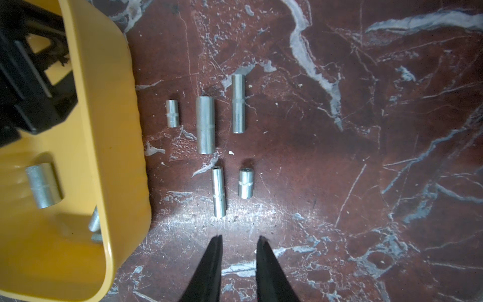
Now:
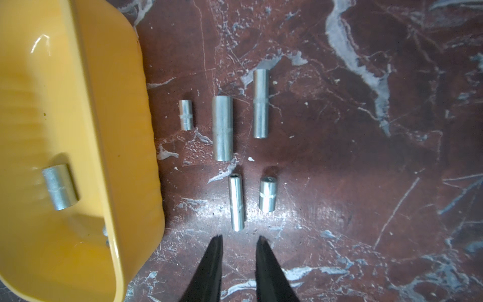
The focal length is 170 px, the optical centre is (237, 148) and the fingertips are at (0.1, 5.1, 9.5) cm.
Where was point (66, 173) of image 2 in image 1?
[50, 172]
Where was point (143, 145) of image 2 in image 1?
[133, 141]
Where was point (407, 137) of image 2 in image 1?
[355, 131]
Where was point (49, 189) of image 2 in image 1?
[33, 187]
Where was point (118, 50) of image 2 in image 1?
[110, 54]
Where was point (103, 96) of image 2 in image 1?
[97, 94]
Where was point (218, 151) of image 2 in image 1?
[202, 145]
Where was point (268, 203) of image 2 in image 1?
[246, 190]
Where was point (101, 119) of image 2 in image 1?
[95, 115]
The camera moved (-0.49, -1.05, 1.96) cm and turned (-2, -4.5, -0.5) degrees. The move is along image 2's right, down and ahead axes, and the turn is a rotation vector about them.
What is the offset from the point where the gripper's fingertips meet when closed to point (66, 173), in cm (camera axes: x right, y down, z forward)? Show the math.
In image 1: (50, 172)
Lens distortion: small
With the camera's turn undone = (50, 172) rotated by (2, 4.5, 0.5) degrees = (78, 163)
Parallax in x = 78 - 66 = 12 px
Pixels from centre = 78 - 237 = -159 px
Depth = (focal length * move right - pixels from centre * move ahead) / parallax = (170 * (-0.49) - (-159) * 1.96) / 12 = (-83.3 - (-311.64)) / 12 = 228.34 / 12 = 19.0 cm
Right of the camera ≈ -19.2 cm
Down from the camera ≈ 2.6 cm
From the fingertips = (right, down, depth) - fingertips = (-19.2, 2.6, 19.0) - (0.1, 5.1, 9.5) = (-19.3, -2.5, 9.5) cm
If I closed now, would that point be between the fingertips? no
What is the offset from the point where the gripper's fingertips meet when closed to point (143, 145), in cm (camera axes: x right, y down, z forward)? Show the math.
In image 1: (133, 141)
Lens distortion: small
With the camera's turn undone = (133, 141) rotated by (2, 4.5, 0.5) degrees = (150, 135)
Parallax in y = 135 - 145 = -10 px
Pixels from centre = 135 - 148 = -13 px
Depth = (focal length * move down - pixels from centre * move ahead) / parallax = (170 * (-1.05) - (-13) * 1.96) / (-10) = (-178.5 - (-25.48)) / (-10) = -153.02 / (-10) = 15.3 cm
Right of the camera = (x - centre x) * depth / focal length = (143 - 237) * 15.3 / 170 = -8.5 cm
Down from the camera = (y - centre y) * depth / focal length = (145 - 148) * 15.3 / 170 = -0.3 cm
From the fingertips = (right, down, depth) - fingertips = (-8.5, -0.3, 15.3) - (0.1, 5.1, 9.5) = (-8.6, -5.4, 5.8) cm
If I closed now, would that point be between the fingertips? no
